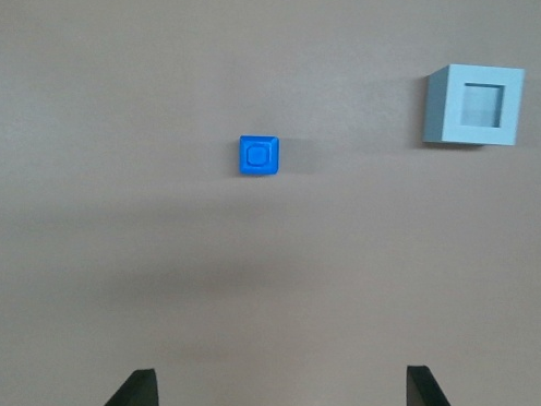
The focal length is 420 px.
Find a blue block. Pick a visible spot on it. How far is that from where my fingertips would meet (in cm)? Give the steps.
Where the fingertips would meet: at (286, 364), depth: about 15.5 cm
Blue block: at (473, 102), depth: about 51.3 cm
Ahead = object depth - fingertip depth = 51.3 - 15.5 = 35.8 cm
Right of the fingertips: about 20.8 cm
Down from the fingertips: about -19.8 cm
Distance = sqrt(ahead^2 + right^2 + down^2) = sqrt(35.8^2 + 20.8^2 + (-19.8)^2) = 45.9 cm
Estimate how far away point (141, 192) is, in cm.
58.3
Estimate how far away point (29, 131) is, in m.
0.562
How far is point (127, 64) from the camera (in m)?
0.554
